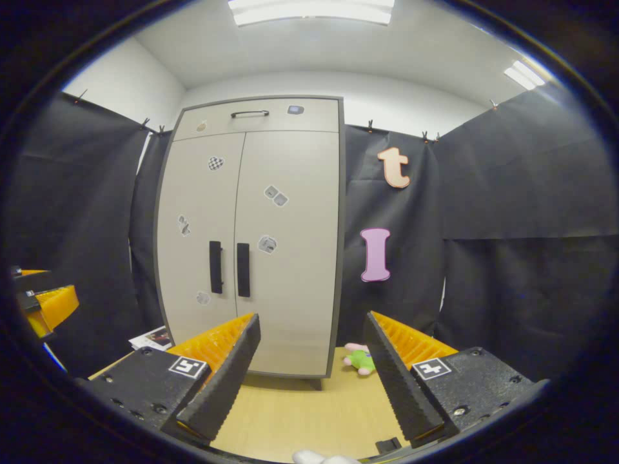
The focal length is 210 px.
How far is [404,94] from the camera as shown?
1.211 m

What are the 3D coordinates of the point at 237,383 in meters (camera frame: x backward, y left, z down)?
(-0.080, 0.041, 0.096)

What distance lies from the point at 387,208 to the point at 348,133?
0.581m

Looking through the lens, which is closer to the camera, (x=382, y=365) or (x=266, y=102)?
(x=382, y=365)

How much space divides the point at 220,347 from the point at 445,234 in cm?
125.6

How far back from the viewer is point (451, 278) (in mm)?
961

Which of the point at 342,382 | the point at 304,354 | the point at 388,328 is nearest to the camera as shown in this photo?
the point at 388,328

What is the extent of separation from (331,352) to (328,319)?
120mm

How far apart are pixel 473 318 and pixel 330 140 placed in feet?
3.803

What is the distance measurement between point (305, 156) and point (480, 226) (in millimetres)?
925

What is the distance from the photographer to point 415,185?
108.4cm

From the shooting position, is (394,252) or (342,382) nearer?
(342,382)

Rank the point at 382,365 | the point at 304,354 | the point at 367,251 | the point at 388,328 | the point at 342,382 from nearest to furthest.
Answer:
the point at 382,365, the point at 388,328, the point at 304,354, the point at 342,382, the point at 367,251

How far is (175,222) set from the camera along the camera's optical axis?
483 mm

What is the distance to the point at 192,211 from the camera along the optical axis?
0.488m

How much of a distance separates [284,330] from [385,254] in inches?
30.43

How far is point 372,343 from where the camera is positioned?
12.4 centimetres

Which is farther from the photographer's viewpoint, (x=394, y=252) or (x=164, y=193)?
(x=394, y=252)

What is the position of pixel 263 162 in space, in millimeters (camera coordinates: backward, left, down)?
(-501, 120, -206)

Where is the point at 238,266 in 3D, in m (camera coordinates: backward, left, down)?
(-0.472, 0.172, 0.094)

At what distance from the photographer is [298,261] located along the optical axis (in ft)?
1.602

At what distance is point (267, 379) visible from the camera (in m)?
0.620

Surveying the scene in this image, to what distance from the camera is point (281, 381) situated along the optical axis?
2.014 feet
